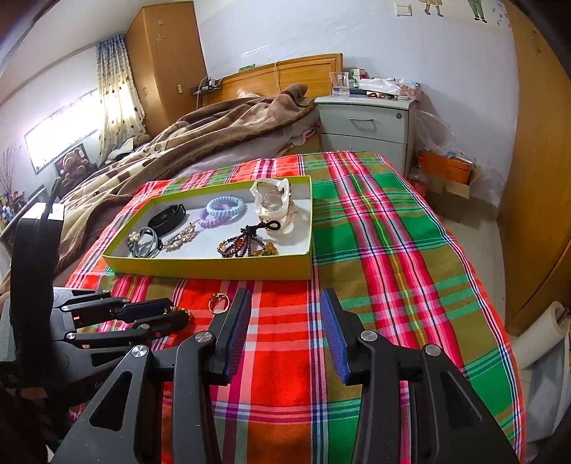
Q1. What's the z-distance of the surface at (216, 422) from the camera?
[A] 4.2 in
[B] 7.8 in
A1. A

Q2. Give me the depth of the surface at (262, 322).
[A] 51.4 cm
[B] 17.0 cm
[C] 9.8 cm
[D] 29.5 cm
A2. B

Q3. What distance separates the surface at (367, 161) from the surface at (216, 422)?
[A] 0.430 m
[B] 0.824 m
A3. A

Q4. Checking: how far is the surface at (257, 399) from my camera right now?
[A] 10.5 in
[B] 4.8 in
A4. B

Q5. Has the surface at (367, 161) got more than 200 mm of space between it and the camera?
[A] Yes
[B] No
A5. A

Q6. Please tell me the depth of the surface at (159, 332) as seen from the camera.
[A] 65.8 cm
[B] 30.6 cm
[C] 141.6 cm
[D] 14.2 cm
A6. D

